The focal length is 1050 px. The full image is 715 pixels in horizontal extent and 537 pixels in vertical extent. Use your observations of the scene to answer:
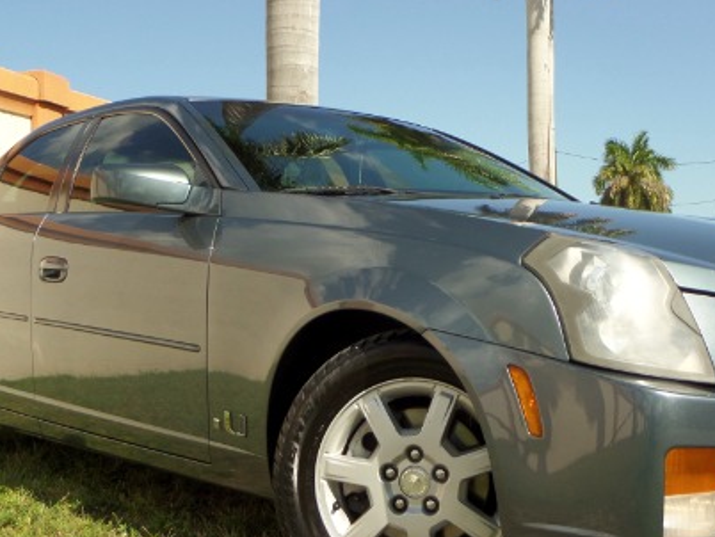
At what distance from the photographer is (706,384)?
2.37m

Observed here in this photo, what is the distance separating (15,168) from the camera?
480 cm

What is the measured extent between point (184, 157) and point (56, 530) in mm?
1378

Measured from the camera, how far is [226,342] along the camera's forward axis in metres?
3.22

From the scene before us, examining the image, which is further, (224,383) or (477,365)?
(224,383)

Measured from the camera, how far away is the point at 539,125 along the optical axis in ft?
64.0

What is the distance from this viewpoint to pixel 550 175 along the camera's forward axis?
1957cm

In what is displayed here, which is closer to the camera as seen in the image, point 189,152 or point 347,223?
point 347,223

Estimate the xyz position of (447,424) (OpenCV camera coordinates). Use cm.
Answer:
(23, 40, 270)

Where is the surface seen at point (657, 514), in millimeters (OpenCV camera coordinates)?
(682, 560, 2371)

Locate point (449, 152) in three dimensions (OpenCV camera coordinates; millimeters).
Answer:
(375, -478, 4254)

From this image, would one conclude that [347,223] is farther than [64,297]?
No

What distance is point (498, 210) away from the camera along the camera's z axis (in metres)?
3.06

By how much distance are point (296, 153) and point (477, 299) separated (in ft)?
4.18

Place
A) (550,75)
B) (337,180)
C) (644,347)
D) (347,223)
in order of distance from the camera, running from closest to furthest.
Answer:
(644,347) < (347,223) < (337,180) < (550,75)

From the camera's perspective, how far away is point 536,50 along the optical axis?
64.9ft

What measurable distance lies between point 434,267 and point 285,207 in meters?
0.68

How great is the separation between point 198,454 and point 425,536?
0.93m

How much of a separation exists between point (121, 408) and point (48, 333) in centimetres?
56

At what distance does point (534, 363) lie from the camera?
248 cm

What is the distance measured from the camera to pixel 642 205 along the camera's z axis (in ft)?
168

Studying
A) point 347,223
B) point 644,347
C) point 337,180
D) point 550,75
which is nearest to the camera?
point 644,347

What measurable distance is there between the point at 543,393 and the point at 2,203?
3.06 m
